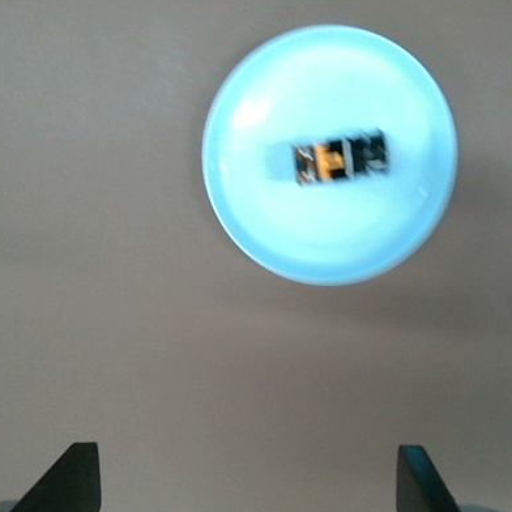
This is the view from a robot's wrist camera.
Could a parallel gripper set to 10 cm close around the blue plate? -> no
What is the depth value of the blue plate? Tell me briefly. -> The distance between the lens and the blue plate is 37.2 cm.
